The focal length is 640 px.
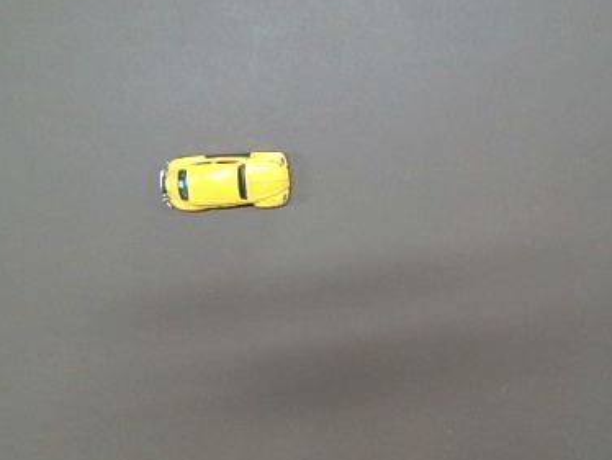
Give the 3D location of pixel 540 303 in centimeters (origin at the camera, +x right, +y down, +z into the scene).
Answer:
(21.8, 6.8, 57.7)

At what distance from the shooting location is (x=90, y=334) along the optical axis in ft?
1.925

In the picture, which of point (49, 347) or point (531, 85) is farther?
point (49, 347)

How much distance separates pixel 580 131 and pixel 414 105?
15.0 centimetres

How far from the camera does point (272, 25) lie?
1.785ft

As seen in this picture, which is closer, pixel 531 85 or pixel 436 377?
pixel 531 85

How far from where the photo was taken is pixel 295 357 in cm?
58.8

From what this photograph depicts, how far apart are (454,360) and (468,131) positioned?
0.211 m

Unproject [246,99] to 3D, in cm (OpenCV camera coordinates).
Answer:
(-5.1, -11.3, 55.4)

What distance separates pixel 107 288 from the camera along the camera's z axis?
0.580 m

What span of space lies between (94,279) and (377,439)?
30.3cm

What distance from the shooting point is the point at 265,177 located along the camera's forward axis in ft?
1.768

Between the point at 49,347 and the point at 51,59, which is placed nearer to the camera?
the point at 51,59

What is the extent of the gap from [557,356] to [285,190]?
0.298 m

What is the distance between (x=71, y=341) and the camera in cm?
58.8

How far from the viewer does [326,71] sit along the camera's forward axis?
21.62 inches

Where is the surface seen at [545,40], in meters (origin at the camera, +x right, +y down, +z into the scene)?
(0.208, -0.164, 0.542)

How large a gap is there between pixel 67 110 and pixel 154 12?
0.371 ft

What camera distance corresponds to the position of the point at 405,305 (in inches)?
22.80

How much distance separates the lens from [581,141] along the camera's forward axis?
555 millimetres

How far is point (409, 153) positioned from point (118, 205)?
0.262 metres
